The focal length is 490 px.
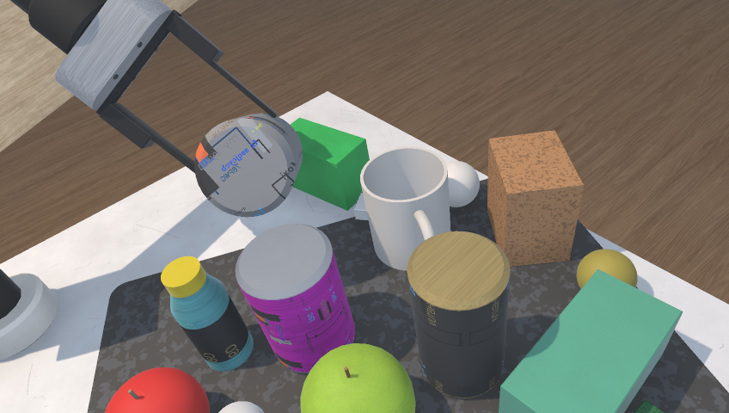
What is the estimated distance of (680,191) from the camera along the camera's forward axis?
5.362 feet

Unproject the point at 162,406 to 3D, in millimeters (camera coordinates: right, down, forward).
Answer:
(-140, 139, 338)

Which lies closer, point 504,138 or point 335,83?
point 504,138

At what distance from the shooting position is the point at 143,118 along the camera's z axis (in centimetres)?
261.2

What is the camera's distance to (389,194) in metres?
0.502

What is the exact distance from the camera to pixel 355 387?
31.5 centimetres

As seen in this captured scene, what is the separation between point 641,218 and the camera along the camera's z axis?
1576mm

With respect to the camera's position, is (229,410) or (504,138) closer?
(229,410)

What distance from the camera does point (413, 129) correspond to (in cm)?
214.3

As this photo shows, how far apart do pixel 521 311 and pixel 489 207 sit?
0.118 m

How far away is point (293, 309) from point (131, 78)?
253mm

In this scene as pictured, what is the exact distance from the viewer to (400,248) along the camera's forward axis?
17.86 inches

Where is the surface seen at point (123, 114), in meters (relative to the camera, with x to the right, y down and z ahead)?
(-0.210, -0.081, 0.425)

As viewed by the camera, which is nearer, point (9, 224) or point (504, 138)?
point (504, 138)

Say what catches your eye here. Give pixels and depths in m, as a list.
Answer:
- can (460, 311): 0.295 m
- jar (248, 164): 0.385 m
- block (330, 163): 0.513 m
- box (533, 197): 0.399 m

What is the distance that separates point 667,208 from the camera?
158.8 cm

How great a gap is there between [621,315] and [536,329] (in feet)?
0.259
